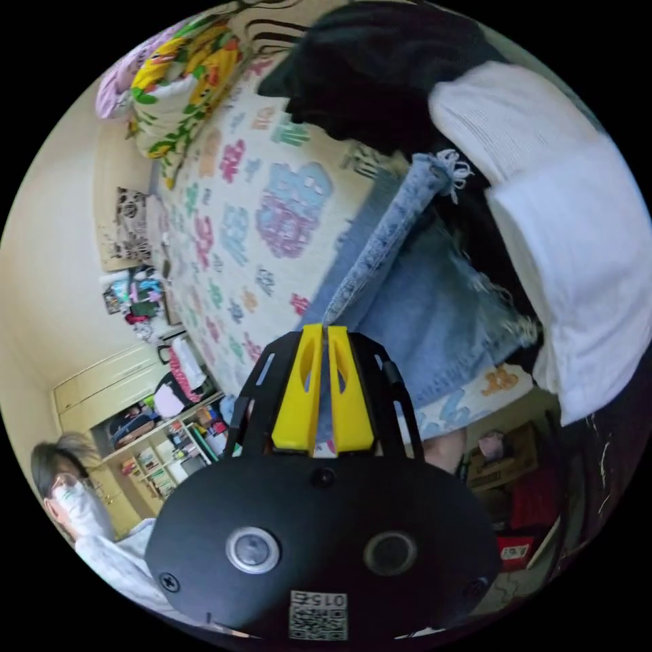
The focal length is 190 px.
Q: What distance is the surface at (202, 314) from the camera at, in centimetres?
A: The camera is 68.9 centimetres from the surface at (202, 314).
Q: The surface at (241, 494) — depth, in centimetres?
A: It's about 3.8 centimetres away.
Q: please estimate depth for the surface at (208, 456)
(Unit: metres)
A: Somewhere near 1.625 metres.
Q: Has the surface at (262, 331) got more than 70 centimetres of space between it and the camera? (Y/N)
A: N
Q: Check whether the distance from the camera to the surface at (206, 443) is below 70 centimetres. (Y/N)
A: N
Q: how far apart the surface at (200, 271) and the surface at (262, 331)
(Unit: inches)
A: 14.5 inches
